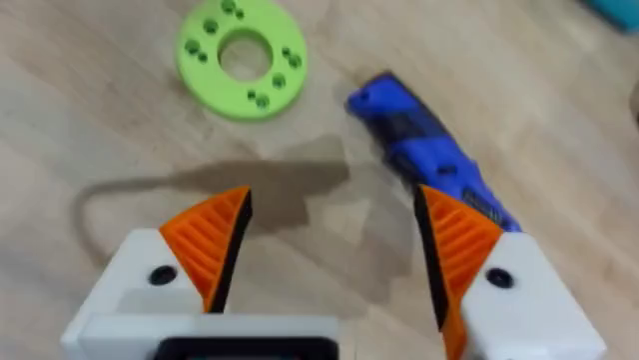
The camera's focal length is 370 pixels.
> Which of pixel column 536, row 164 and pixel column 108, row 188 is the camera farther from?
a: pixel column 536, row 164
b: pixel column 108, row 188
a
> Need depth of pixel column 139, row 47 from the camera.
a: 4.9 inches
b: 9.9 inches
b
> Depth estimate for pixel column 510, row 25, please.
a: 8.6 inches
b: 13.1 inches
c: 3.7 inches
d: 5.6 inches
b
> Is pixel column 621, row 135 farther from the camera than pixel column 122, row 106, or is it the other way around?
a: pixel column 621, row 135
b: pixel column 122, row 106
a
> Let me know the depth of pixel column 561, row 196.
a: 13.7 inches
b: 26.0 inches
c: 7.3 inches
a
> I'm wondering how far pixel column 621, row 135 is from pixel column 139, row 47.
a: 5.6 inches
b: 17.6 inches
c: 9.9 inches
b
